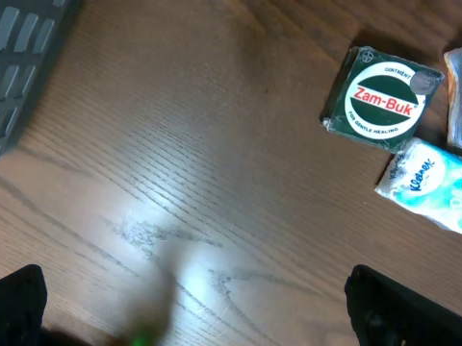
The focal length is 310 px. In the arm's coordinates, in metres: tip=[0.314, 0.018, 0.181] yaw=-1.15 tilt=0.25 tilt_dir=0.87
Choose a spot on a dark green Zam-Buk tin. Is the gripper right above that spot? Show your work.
Dark green Zam-Buk tin: pixel (386, 86)
Spot straight below the gripper: (214, 161)
Error right in the image ≈ 0.124 m
Error up in the image ≈ 0.066 m
Image right, in the arm's axes = (cos(yaw), sin(yaw)) = (cos(-1.15), sin(-1.15)) = (0.408, -0.913)
Image up, in the arm's axes = (-sin(yaw), cos(yaw)) = (0.913, 0.408)
Move = error right × image right + error up × image up = 0.124 × (0.408, -0.913) + 0.066 × (0.913, 0.408) = (0.111, -0.086) m
Target = tip + move = (0.314, 0.018) + (0.111, -0.086) = (0.425, -0.068) m
Length of the move = √(0.111² + (-0.086)²) = 0.140 m
Lined up (within 0.02 m)? 0.140 ≥ 0.02, so no
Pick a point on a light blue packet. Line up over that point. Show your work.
Light blue packet: pixel (437, 184)
Spot straight below the gripper: (214, 161)
Error right in the image ≈ 0.169 m
Error up in the image ≈ -0.003 m
Image right, in the arm's axes = (cos(yaw), sin(yaw)) = (cos(-1.15), sin(-1.15)) = (0.408, -0.913)
Image up, in the arm's axes = (-sin(yaw), cos(yaw)) = (0.913, 0.408)
Move = error right × image right + error up × image up = 0.169 × (0.408, -0.913) + (-0.003) × (0.913, 0.408) = (0.066, -0.156) m
Target = tip + move = (0.314, 0.018) + (0.066, -0.156) = (0.380, -0.138) m
Length of the move = √(0.066² + (-0.156)²) = 0.169 m
Lined up before moving (within 0.02 m)? 0.169 ≥ 0.02, so no
